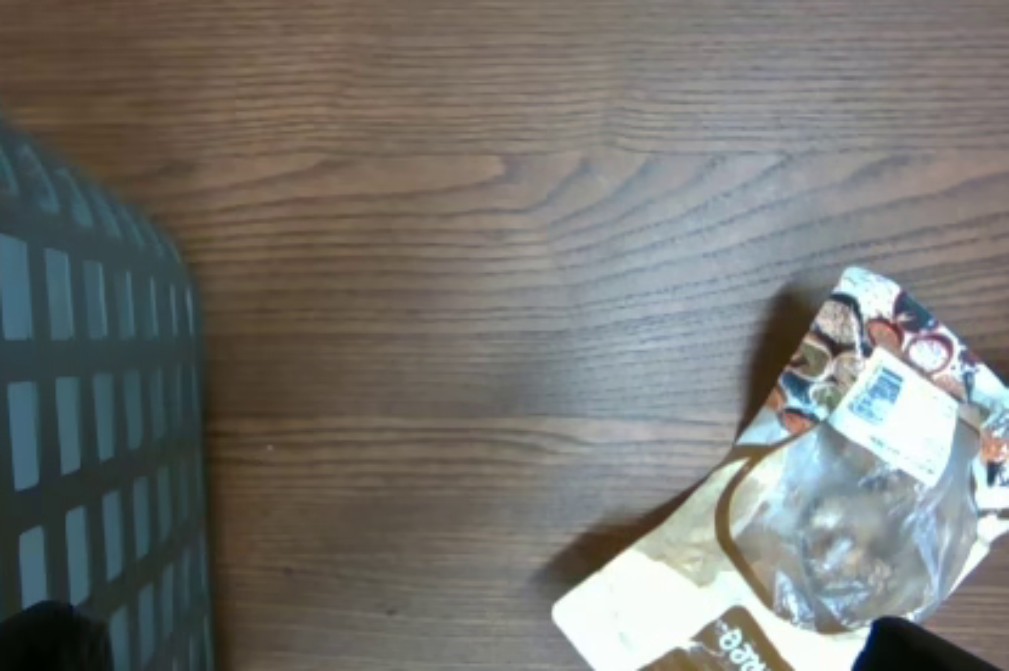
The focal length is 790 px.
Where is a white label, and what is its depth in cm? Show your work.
Location: (893, 414)
Endpoints: (853, 385), (948, 448)
Apparent size = √((948 - 853)² + (448 - 385)²) = 114 px
Real size ≈ 4.8 cm
Depth = focal length × real size / apparent size = 790 × 4.8 / 114 = 33.3 cm
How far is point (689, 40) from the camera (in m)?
0.363
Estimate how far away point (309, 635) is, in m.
0.384
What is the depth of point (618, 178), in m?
0.367
